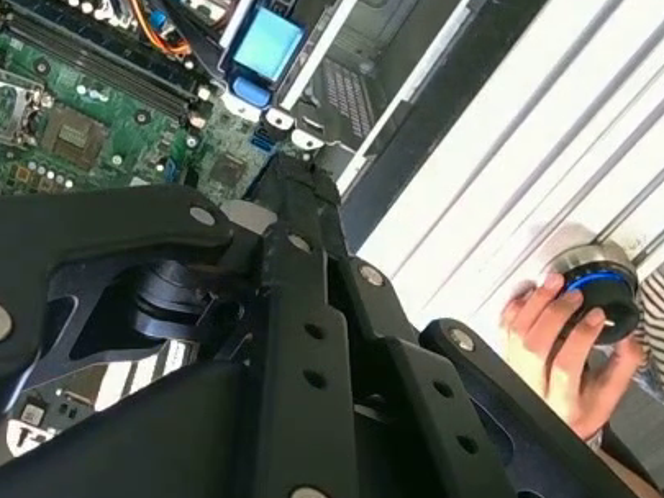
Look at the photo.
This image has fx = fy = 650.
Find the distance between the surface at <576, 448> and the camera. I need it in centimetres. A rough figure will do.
approximately 11 cm
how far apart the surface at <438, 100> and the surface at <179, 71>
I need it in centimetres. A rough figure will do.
approximately 20 cm
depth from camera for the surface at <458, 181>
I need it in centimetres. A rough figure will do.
approximately 50 cm
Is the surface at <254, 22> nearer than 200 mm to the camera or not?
no
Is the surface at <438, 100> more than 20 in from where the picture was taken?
no
